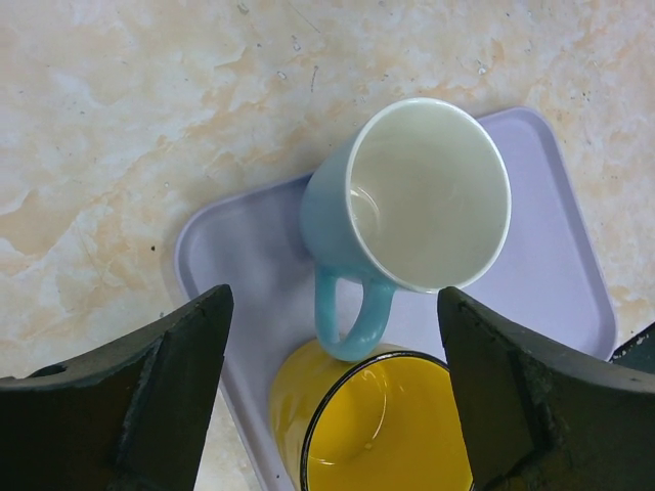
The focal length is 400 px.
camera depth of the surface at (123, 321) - 0.213 meters
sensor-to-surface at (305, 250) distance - 0.250 meters
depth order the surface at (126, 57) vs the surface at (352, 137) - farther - the surface at (126, 57)
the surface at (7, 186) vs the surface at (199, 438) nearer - the surface at (199, 438)
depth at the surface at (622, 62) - 0.382 meters
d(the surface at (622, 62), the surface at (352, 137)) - 0.375 meters
